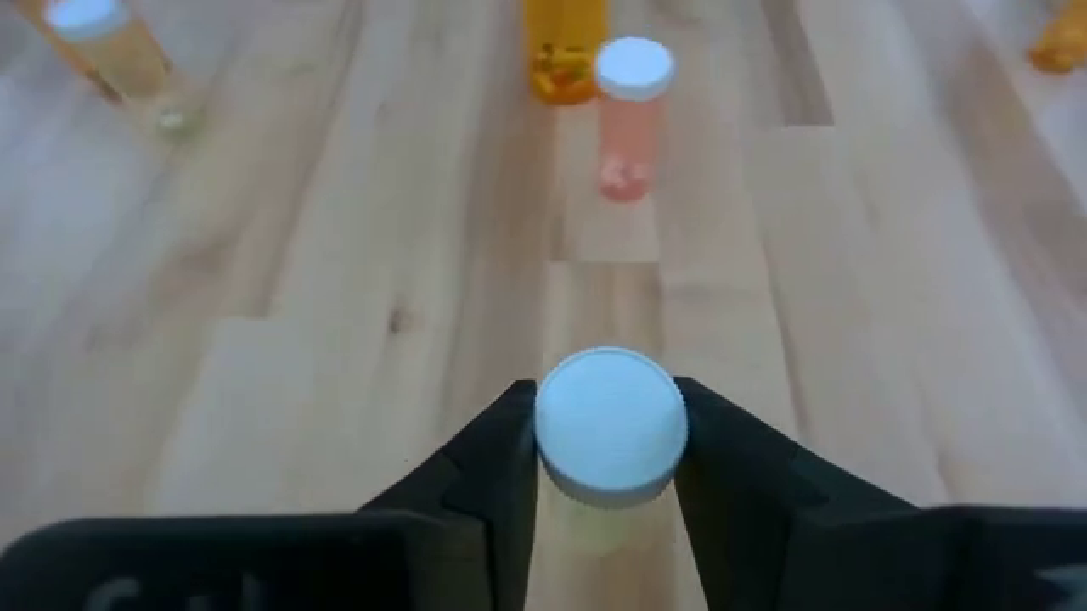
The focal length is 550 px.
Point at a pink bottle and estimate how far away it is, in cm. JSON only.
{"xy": [636, 67], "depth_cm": 18.9}
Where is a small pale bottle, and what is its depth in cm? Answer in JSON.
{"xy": [145, 84], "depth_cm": 25.1}
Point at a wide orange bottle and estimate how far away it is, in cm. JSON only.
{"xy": [561, 77], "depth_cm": 26.1}
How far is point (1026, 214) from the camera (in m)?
0.226
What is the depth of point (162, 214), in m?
0.245
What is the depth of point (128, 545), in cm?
3.6
